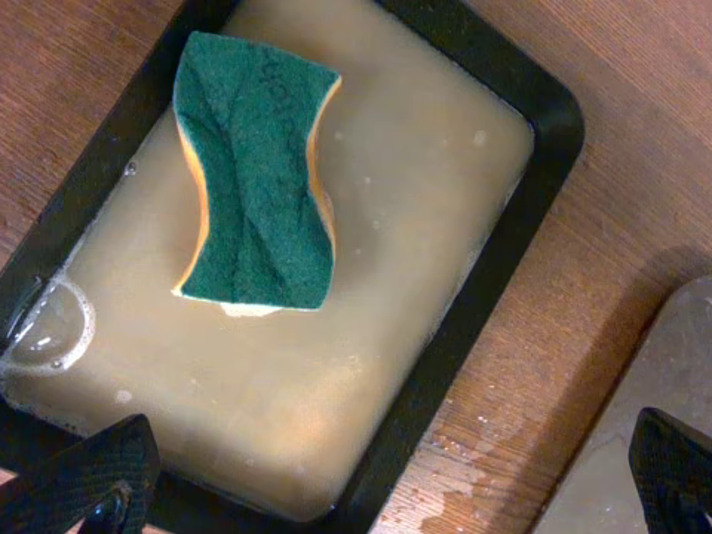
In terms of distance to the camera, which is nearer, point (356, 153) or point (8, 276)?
point (8, 276)

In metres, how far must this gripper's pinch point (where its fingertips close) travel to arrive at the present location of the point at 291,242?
0.14

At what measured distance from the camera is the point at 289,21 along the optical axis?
24.4 centimetres

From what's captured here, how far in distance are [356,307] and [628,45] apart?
0.24 meters

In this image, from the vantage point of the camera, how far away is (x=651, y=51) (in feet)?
0.96

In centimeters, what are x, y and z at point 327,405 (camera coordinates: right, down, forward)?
(-1.5, 7.3, 25.6)

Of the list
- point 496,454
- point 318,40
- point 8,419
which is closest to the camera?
point 8,419

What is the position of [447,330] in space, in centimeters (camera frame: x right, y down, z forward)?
(4.9, 3.4, 25.6)

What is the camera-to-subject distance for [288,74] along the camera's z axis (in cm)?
21.2

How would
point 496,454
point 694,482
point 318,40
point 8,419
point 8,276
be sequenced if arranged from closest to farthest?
point 694,482 < point 8,276 < point 8,419 < point 318,40 < point 496,454

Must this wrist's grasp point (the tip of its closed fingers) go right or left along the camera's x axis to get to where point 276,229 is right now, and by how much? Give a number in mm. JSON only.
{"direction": "left", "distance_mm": 42}

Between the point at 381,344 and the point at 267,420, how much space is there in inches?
2.76

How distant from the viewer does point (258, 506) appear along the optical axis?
0.25 m

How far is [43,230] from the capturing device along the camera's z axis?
199 mm

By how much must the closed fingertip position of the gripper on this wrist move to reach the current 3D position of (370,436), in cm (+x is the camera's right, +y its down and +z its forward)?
(0.1, 5.8, 16.6)

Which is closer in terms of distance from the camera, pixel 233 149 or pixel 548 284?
pixel 233 149

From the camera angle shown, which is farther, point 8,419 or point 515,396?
point 515,396

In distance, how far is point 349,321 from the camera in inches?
10.10

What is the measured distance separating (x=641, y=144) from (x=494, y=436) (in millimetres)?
207

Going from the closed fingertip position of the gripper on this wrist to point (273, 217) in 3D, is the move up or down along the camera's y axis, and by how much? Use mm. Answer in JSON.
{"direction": "up", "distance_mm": 56}

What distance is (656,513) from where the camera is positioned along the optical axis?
0.266 ft

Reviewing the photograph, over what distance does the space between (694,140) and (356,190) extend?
0.23 meters

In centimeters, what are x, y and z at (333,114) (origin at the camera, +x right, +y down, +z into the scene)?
(-1.1, -7.8, 25.1)

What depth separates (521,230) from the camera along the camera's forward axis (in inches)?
9.62

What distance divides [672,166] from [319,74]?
0.24 meters

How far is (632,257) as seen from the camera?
29.5 centimetres

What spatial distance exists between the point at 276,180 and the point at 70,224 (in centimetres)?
8.8
